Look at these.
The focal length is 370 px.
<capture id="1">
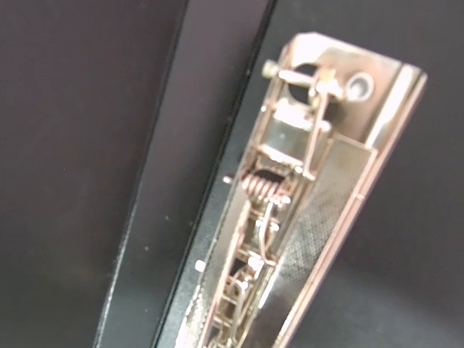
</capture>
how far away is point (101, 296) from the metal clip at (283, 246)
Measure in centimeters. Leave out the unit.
5.8
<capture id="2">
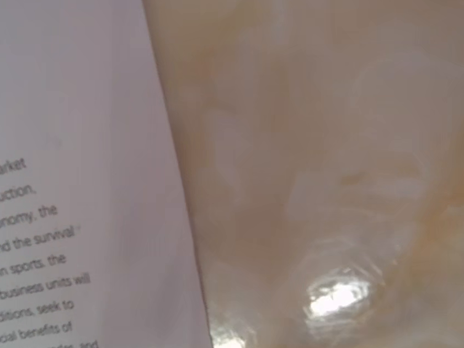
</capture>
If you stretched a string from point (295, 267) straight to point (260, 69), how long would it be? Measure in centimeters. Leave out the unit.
4.8
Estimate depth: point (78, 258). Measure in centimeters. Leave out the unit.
9.9
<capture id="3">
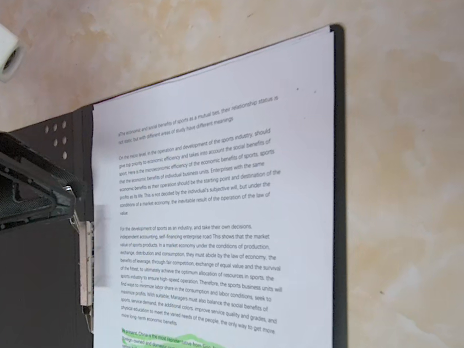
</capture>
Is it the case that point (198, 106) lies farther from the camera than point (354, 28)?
yes
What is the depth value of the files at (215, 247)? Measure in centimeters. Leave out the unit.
26.6
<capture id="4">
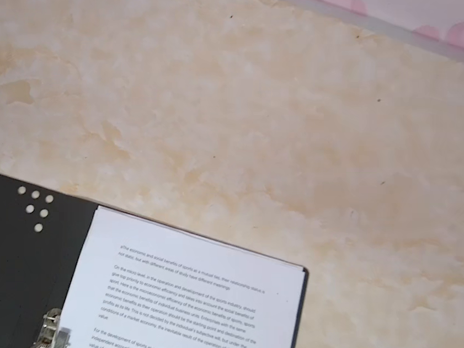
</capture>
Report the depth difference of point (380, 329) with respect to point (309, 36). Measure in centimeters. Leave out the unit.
-11.9
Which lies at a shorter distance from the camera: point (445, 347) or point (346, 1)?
point (445, 347)
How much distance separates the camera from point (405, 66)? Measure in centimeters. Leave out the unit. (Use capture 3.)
22.4
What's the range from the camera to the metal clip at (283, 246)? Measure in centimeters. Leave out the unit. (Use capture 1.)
9.0
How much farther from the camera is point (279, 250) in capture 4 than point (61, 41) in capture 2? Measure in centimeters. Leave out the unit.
28.2
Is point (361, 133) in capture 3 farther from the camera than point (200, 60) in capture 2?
yes
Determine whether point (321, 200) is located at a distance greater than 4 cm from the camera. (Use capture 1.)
yes
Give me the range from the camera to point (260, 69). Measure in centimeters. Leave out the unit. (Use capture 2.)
9.3
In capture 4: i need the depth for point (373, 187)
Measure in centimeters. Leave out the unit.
41.3
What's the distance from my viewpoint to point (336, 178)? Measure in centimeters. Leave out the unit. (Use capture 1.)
8.8
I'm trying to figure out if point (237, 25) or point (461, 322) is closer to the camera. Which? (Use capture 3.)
point (461, 322)
